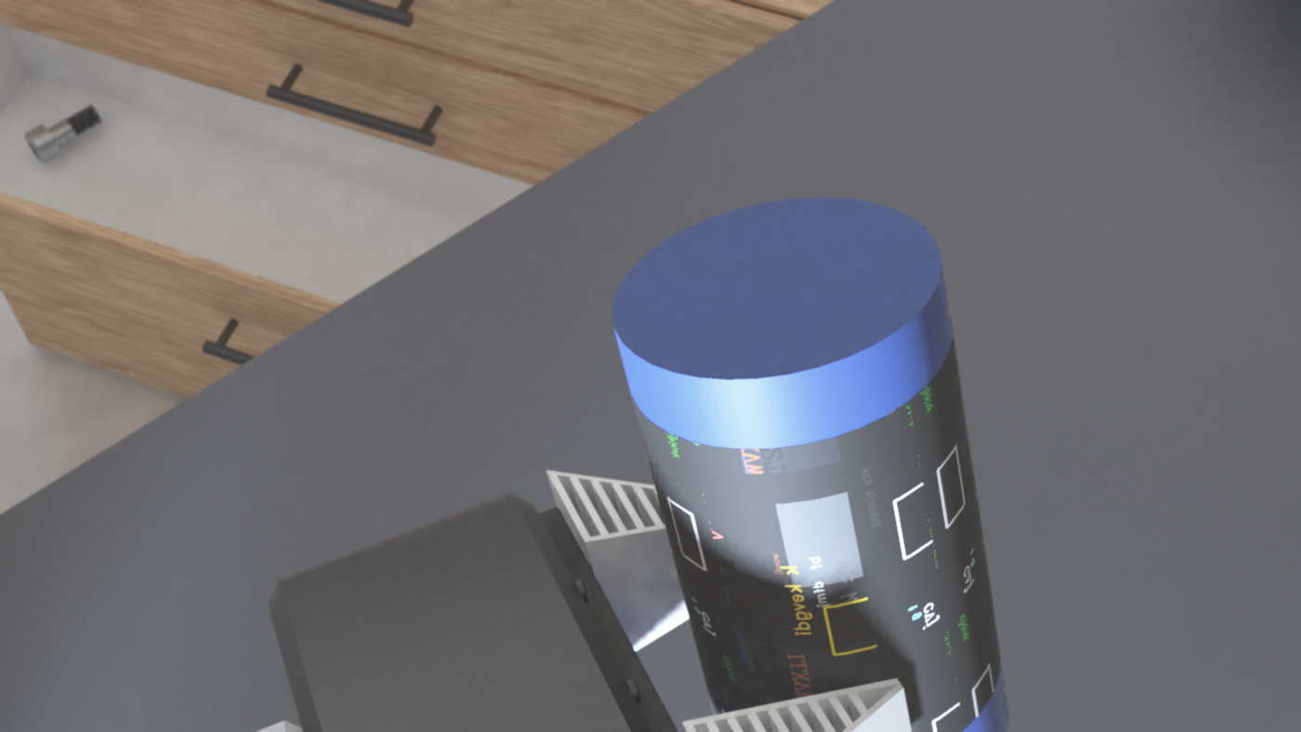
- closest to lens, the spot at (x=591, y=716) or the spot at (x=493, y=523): the spot at (x=591, y=716)
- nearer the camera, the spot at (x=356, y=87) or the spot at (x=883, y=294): the spot at (x=883, y=294)
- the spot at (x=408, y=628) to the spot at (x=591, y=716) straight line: 2.0in
